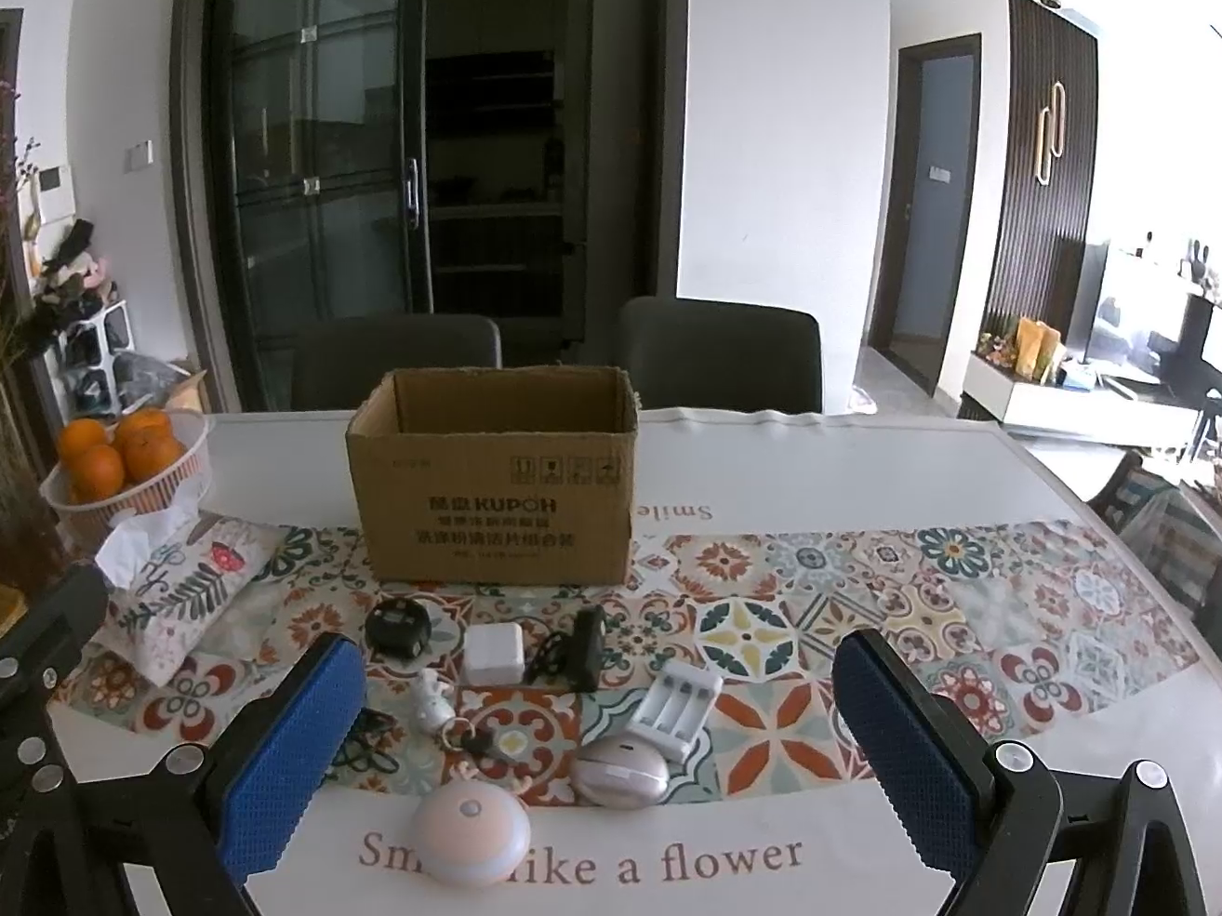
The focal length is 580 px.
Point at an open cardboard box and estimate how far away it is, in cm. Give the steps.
Location: (496, 484)
Endpoints: (350, 475), (634, 477)
Size in the image = sqrt((634 - 350)^2 + (477 - 475)^2) = 284 px
Physical size ≈ 22.8 cm
Distance = focal length * physical size / size in the image = 580 * 22.8 / 284 = 46.6 cm
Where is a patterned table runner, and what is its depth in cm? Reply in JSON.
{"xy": [868, 604], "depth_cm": 48.0}
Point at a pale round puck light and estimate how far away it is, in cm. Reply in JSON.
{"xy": [472, 834], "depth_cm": 27.3}
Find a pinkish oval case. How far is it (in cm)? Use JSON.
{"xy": [618, 772], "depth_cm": 31.7}
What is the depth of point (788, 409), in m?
0.97
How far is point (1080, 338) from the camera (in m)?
2.27
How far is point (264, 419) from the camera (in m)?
0.79
